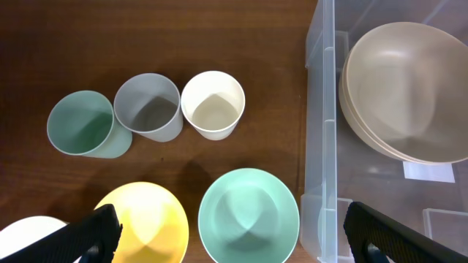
- Point to the green cup, then give the depth in cm. It may not be in the frame, in which case answer 'missing'.
- (80, 125), 31 cm
- Can you see the yellow bowl? (yes/no)
- Yes.
- Point to a grey cup, then give the depth in cm. It may not be in the frame, in which case answer 'missing'.
- (150, 106), 35 cm
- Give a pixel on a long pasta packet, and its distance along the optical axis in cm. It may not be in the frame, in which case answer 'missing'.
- missing
- How far do the arm's fingertips sit from the mint bowl? No need to be exact. It may not be in the frame, in which case answer 'missing'.
- 24 cm.
